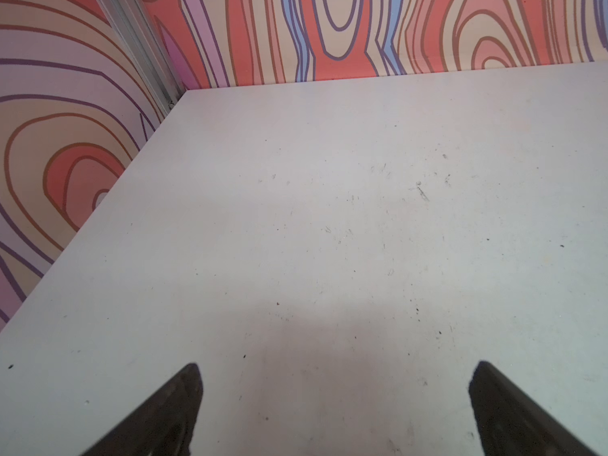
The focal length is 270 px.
| depth of pixel (566, 372) | 13 centimetres |
| farther from camera (pixel (280, 195) vs pixel (146, 175)) | pixel (146, 175) |
| farther from lens, pixel (349, 107) or pixel (397, 73) | pixel (397, 73) |
| pixel (287, 427) camera depth | 14 centimetres |
| pixel (397, 73) / pixel (566, 372) distance | 38 centimetres |
